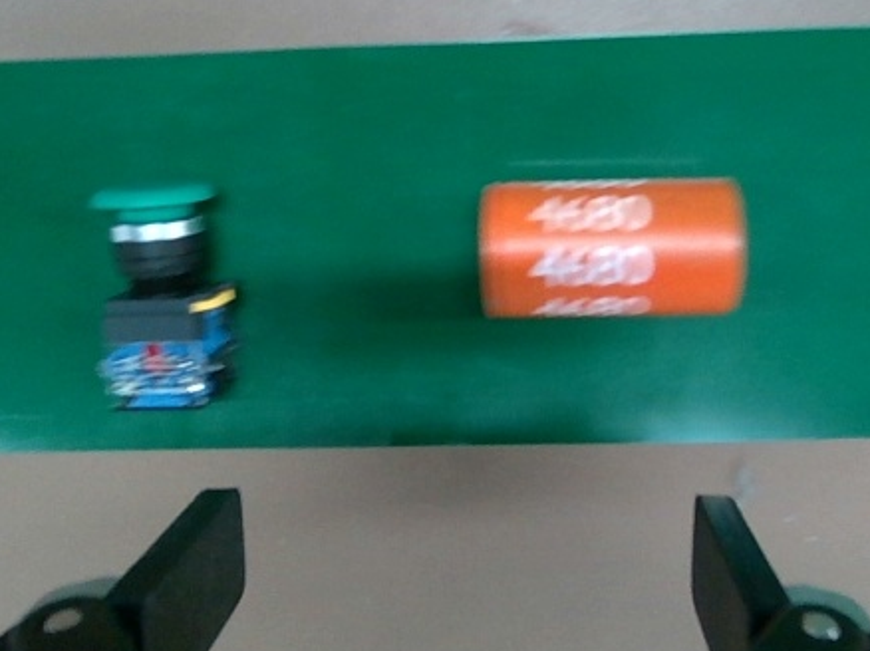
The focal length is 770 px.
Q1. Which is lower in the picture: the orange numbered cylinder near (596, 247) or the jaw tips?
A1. The jaw tips

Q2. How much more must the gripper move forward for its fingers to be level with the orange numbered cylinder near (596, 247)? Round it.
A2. Roughly 0.08 metres

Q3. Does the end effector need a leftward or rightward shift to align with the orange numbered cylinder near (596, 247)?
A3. Right

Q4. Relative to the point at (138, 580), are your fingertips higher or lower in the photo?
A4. Higher

